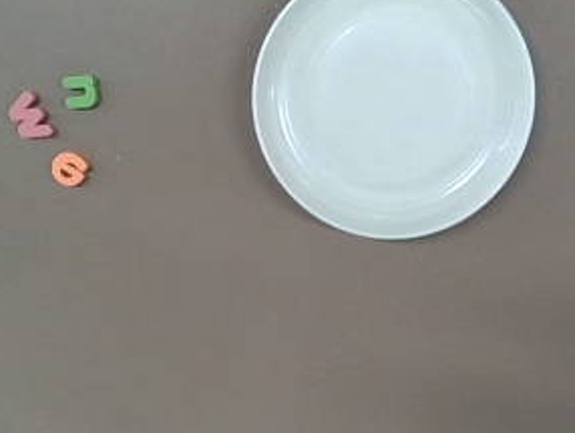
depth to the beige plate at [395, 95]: 56.2 centimeters.
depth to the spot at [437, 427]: 61.8 centimeters.
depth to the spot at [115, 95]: 58.9 centimeters.
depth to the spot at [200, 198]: 59.9 centimeters.
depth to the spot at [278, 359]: 61.9 centimeters.
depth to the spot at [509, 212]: 57.7 centimeters.
